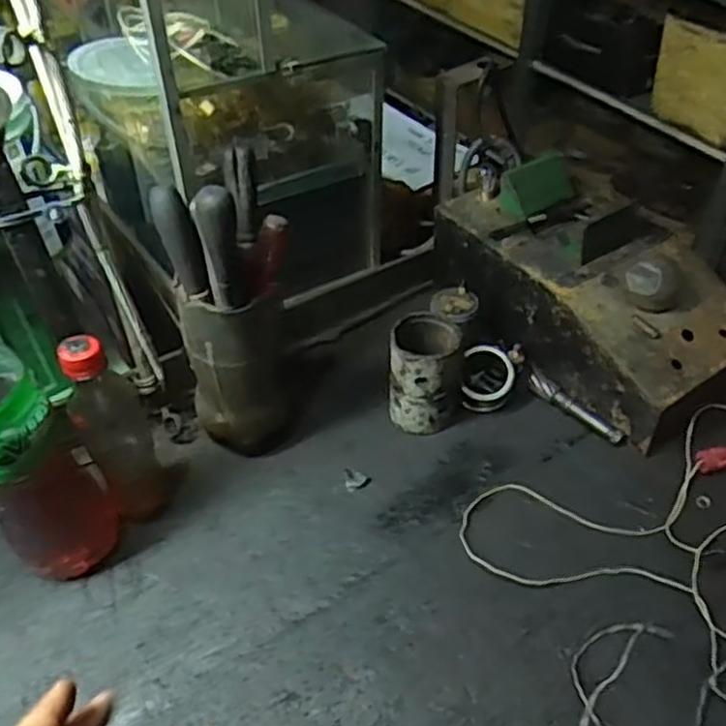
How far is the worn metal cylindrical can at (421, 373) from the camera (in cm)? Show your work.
Opposite edges: (427, 312), (424, 435)
Actual span ≈ 12.5 cm
Span in the image = sqrt((427 - 424)^2 + (435 - 312)^2) = 123 px
Focal length ≈ 730 px
Depth = focal length * actual span / span in the image = 730 * 12.5 / 123 = 74.2 cm
